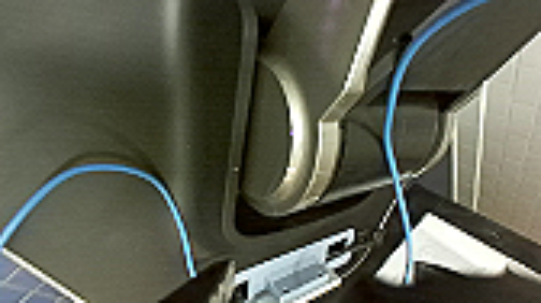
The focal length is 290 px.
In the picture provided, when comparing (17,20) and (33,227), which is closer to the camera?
(17,20)

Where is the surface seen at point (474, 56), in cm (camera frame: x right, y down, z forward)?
(12.5, -6.2, 17.2)

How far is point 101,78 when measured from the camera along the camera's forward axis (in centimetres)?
17.5

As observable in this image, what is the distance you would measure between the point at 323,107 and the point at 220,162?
0.290 ft

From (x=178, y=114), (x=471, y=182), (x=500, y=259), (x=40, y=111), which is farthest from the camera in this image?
(x=471, y=182)

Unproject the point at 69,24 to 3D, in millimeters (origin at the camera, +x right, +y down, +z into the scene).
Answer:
(-110, -75, 159)

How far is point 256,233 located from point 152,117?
0.430 feet

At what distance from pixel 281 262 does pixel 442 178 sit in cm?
148.0

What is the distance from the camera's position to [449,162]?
147.1 cm

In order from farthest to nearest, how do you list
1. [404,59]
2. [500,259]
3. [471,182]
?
[471,182] → [500,259] → [404,59]

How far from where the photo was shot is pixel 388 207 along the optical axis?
428 millimetres

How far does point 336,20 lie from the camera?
14.9cm

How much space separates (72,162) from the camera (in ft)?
0.585

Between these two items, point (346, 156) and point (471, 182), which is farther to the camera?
point (471, 182)

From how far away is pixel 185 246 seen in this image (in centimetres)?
23.5

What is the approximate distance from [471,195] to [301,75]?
176.5cm

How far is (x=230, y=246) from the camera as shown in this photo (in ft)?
0.862

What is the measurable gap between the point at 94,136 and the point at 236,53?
10.4 cm

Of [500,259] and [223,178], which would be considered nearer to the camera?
[223,178]

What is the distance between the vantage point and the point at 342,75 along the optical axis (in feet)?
0.485

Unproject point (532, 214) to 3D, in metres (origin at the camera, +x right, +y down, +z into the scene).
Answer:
(1.221, 0.251, 1.314)

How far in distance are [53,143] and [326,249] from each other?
305mm

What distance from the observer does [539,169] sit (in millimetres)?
1132
